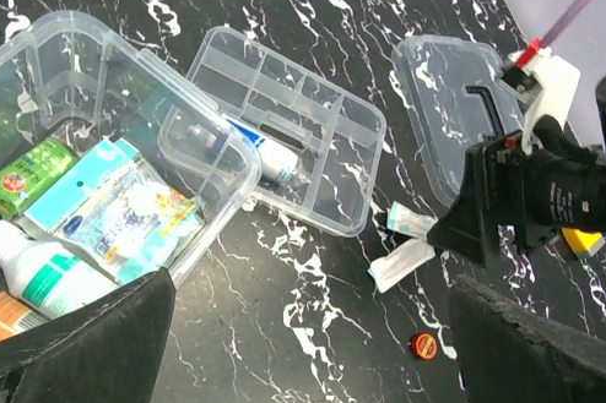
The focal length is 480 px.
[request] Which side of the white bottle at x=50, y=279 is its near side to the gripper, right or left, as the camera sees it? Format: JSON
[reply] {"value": "right"}
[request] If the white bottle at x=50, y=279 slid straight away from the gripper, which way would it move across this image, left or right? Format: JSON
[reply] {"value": "left"}
